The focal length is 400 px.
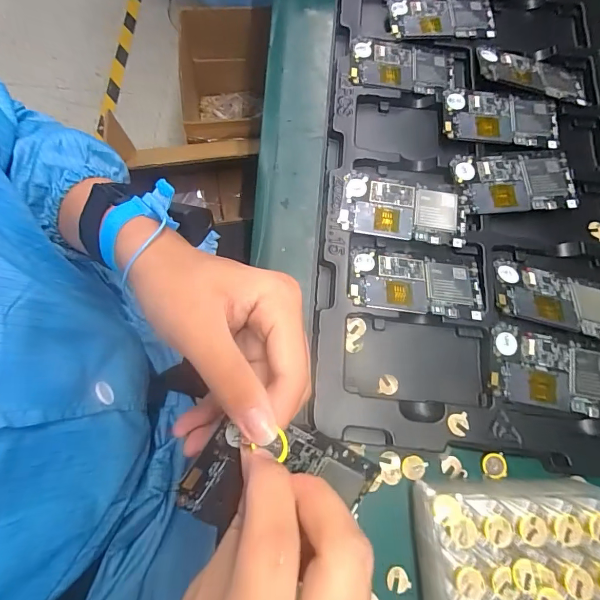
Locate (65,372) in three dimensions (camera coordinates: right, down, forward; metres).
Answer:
(-0.162, 0.048, 0.277)

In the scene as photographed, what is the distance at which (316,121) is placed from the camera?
17.35 inches

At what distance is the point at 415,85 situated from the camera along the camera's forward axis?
441mm

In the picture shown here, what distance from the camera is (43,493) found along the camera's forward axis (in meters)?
0.256

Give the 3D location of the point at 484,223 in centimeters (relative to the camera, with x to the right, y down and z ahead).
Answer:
(18.8, -8.2, 41.4)

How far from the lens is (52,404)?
0.260m

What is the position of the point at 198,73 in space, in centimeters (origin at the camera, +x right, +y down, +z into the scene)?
(-30.9, -69.0, 111.8)

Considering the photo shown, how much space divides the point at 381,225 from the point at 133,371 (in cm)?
27.4

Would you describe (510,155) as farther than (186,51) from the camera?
No

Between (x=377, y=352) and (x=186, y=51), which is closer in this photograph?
(x=377, y=352)

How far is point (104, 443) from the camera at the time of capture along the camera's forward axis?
1.034ft

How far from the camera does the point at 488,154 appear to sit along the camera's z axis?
1.382 ft

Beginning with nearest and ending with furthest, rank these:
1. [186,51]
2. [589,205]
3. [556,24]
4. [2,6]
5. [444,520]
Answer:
1. [444,520]
2. [589,205]
3. [556,24]
4. [186,51]
5. [2,6]

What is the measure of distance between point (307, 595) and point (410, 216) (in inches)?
12.77

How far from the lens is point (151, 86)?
1.222m

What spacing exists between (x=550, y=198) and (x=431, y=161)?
0.126m

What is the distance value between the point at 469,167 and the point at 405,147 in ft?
0.227

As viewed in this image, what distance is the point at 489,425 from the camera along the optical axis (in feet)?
1.229

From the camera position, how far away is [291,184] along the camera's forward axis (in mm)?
440

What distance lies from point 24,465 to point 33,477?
0.012 m

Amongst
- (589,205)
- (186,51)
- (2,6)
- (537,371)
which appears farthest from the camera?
(2,6)

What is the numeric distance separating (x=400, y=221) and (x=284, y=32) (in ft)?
0.993
